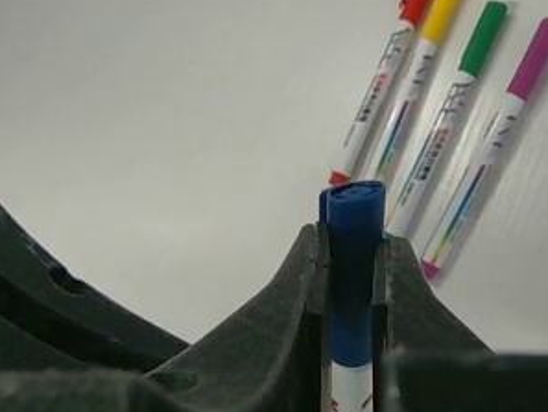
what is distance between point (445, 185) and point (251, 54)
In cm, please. ~17.4 cm
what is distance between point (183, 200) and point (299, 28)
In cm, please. ~13.1 cm
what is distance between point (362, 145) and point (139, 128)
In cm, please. ~18.7 cm
